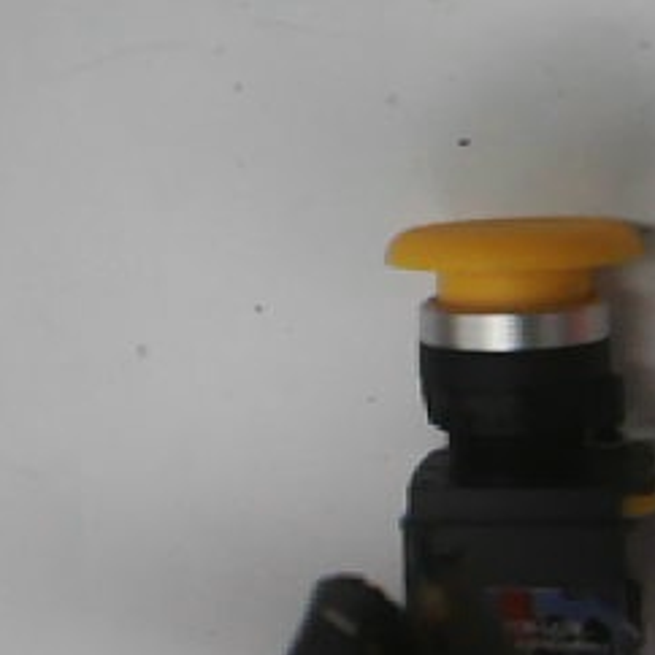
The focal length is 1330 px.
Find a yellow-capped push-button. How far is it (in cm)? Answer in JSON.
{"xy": [502, 266], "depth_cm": 18.9}
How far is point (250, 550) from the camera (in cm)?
23.1
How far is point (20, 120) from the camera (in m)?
0.234
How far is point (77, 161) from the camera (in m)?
0.232
